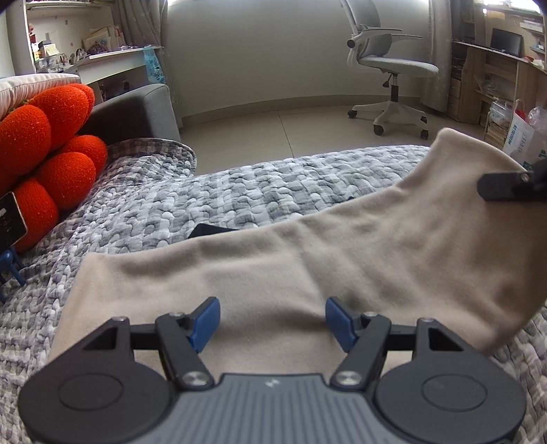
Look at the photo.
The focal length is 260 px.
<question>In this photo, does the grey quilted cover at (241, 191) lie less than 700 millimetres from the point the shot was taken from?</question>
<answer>yep</answer>
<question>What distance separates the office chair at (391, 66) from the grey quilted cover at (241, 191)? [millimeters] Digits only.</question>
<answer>1448</answer>
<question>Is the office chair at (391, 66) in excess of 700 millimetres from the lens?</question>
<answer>yep</answer>
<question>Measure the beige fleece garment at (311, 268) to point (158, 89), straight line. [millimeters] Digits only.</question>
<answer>628</answer>
